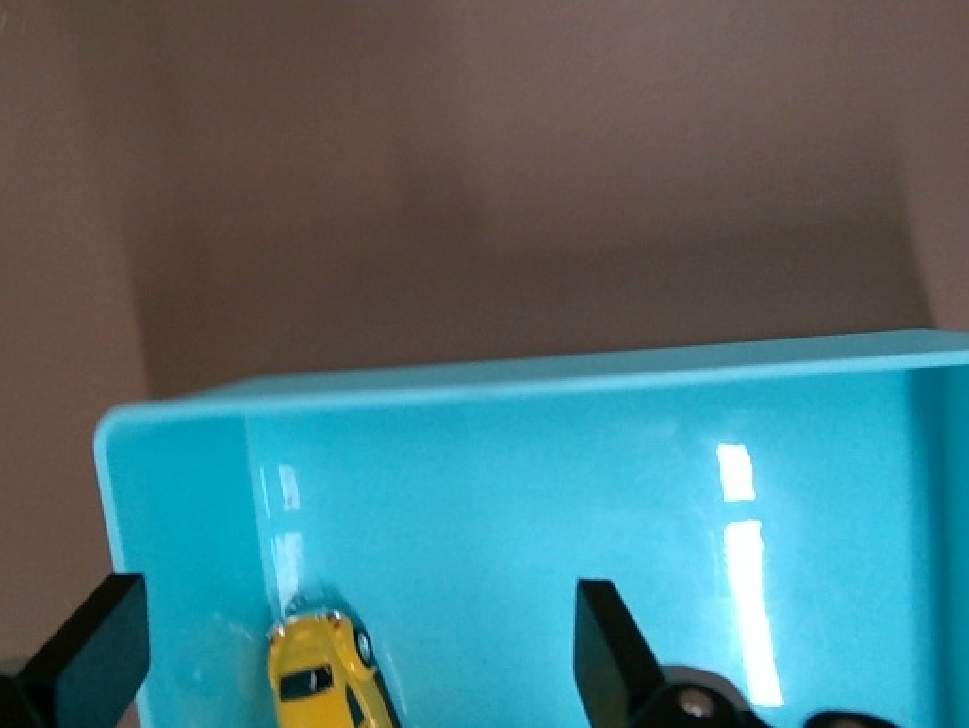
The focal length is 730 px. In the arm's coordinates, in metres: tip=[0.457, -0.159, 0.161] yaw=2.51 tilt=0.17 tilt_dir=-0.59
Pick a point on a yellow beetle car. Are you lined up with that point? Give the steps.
Yellow beetle car: pixel (338, 719)
Spot straight below the gripper: (448, 417)
Offset right in the picture ≈ -0.047 m
Offset up in the picture ≈ -0.131 m
Picture right, in the arm's axes = (cos(yaw), sin(yaw)) = (cos(2.51), sin(2.51)) = (-0.807, 0.590)
Picture up, in the arm's axes = (-sin(yaw), cos(yaw)) = (-0.590, -0.807)
Move = offset right · picture right + offset up · picture up = -0.047 · (-0.807, 0.590) + (-0.131) · (-0.590, -0.807) = (0.115, 0.078) m
Goal = tip + move = (0.457, -0.159) + (0.115, 0.078) = (0.572, -0.081) m
Length of the move = √(0.115² + 0.078²) = 0.139 m
Lined up (within 0.02 m)? 0.139 ≥ 0.02, so no
